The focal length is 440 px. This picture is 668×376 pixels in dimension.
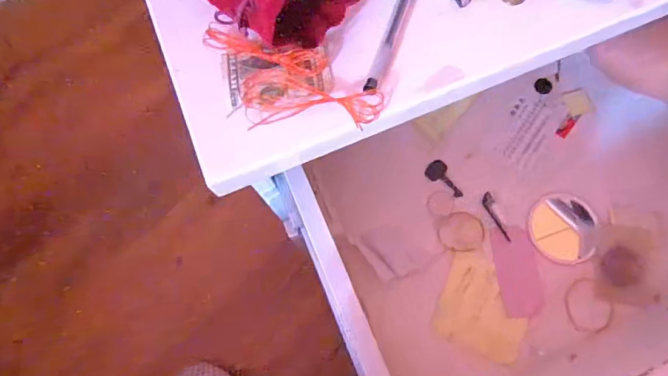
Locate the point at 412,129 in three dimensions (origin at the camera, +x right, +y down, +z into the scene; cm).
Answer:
(7.9, -5.8, 43.0)

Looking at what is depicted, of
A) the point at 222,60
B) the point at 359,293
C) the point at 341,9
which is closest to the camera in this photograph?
the point at 341,9

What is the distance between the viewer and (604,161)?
0.41m

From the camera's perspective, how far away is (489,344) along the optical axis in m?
0.37

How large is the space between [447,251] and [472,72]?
0.585 feet

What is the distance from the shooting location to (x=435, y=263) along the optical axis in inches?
15.44

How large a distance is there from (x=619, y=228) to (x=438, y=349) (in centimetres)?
20.1

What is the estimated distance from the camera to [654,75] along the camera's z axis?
0.35 metres

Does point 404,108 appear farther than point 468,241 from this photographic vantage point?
No

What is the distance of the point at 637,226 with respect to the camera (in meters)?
0.39

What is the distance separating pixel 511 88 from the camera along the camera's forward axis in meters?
0.44

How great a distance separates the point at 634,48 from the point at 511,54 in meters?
0.16

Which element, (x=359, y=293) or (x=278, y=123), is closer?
(x=278, y=123)

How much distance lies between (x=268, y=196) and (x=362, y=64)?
16.3 centimetres

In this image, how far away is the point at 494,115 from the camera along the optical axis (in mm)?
427

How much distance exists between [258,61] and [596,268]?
0.34m

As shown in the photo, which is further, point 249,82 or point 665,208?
point 665,208

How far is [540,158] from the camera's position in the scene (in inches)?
16.35

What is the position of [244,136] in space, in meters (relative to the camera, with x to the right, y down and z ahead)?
(-0.053, -0.032, 0.273)

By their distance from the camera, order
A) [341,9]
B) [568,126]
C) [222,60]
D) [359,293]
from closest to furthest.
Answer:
[341,9], [222,60], [359,293], [568,126]

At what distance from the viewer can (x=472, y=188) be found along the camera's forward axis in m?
0.41

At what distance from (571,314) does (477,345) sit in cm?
8.8

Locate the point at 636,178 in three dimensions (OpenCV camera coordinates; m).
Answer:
(0.292, -0.009, 0.402)
